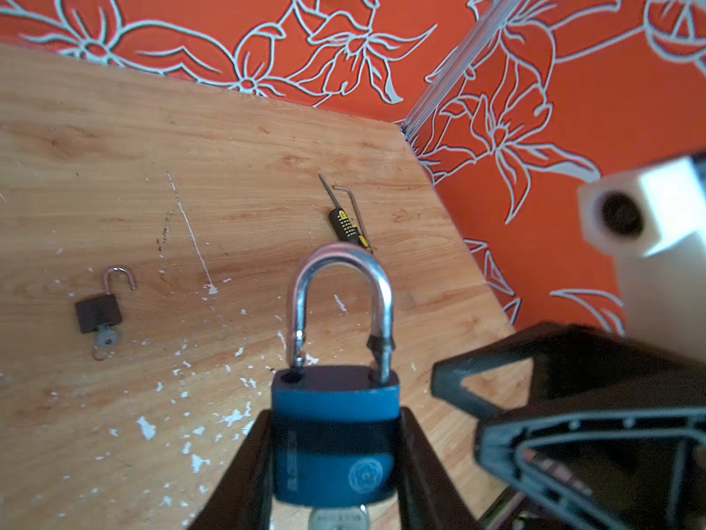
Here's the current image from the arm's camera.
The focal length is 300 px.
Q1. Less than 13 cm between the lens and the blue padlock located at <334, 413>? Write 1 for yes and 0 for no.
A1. 1

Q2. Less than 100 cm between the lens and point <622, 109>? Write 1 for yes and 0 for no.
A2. 1

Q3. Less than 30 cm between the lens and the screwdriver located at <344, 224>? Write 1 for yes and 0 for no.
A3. 0

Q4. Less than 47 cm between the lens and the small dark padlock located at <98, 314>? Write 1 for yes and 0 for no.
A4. 1

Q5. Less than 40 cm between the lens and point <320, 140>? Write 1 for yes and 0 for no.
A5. 0

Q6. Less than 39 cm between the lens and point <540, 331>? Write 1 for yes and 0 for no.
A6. 1

